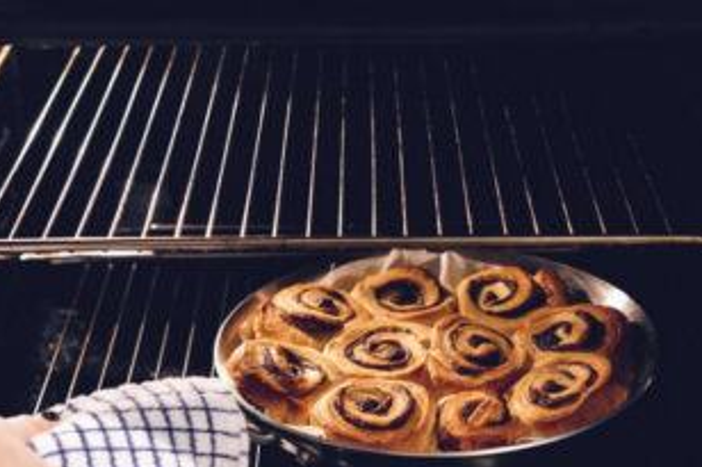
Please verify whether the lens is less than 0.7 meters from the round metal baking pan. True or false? False
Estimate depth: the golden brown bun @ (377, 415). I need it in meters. Depth: 1.22 meters.
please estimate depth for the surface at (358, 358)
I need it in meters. Its depth is about 1.30 meters.
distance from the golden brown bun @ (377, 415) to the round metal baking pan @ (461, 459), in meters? Close to 0.07 meters.
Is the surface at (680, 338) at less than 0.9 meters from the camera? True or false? False
